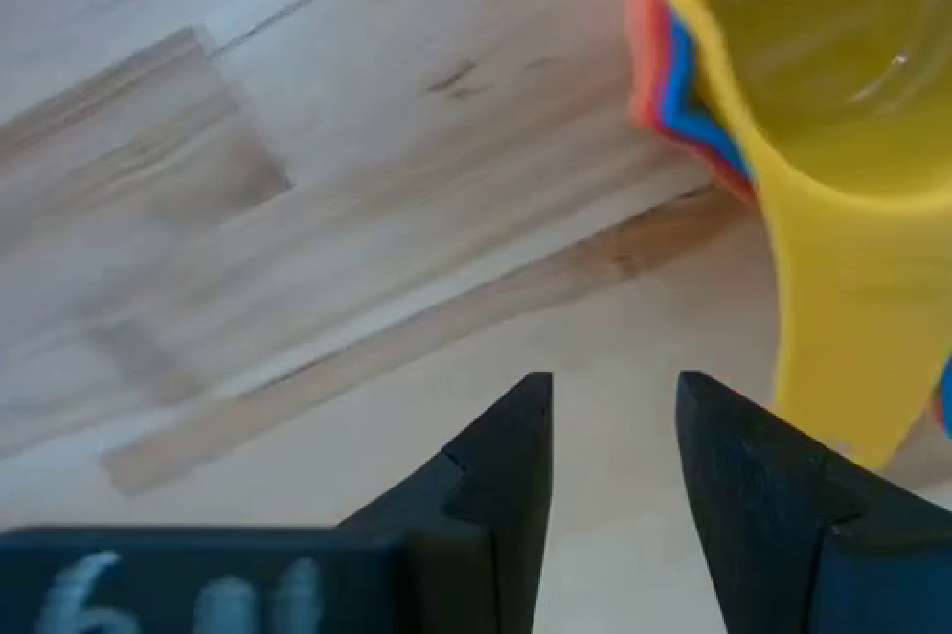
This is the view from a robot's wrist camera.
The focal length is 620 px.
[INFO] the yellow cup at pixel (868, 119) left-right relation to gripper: Right.
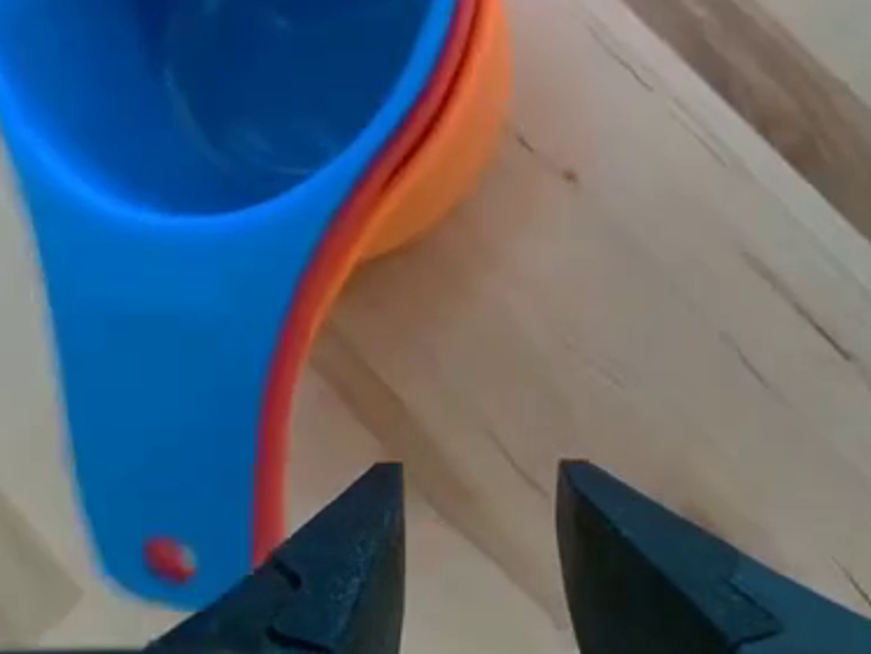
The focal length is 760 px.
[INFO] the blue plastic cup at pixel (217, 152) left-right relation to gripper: Left.
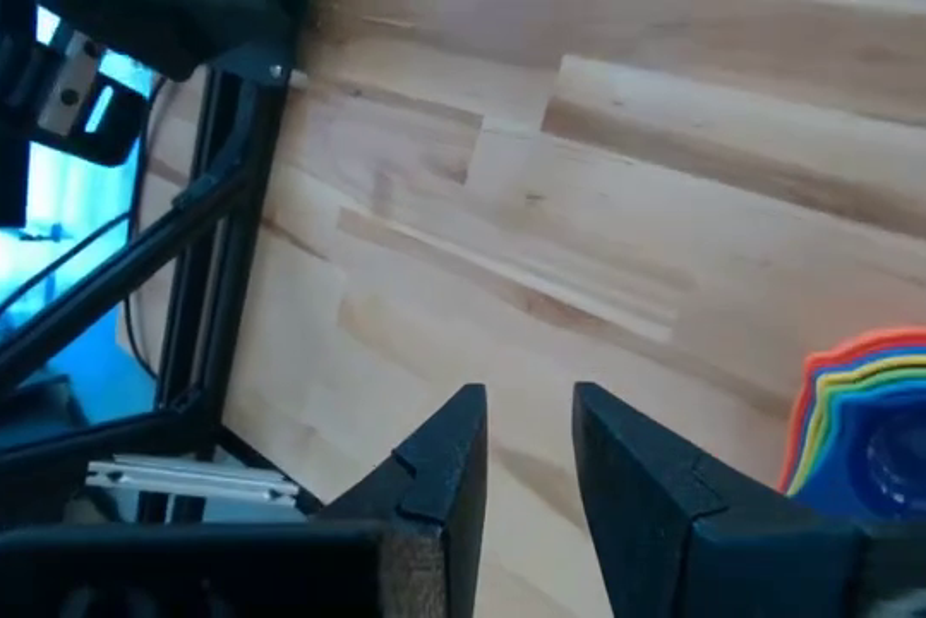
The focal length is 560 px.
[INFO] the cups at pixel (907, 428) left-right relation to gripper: Right.
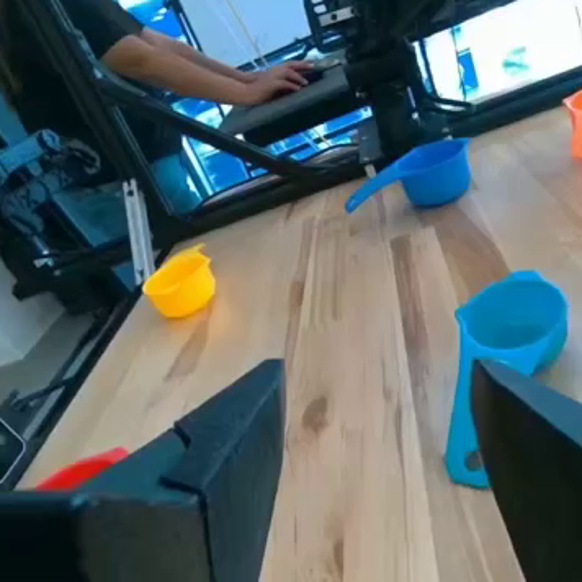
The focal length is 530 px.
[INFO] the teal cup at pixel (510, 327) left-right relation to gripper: Right.
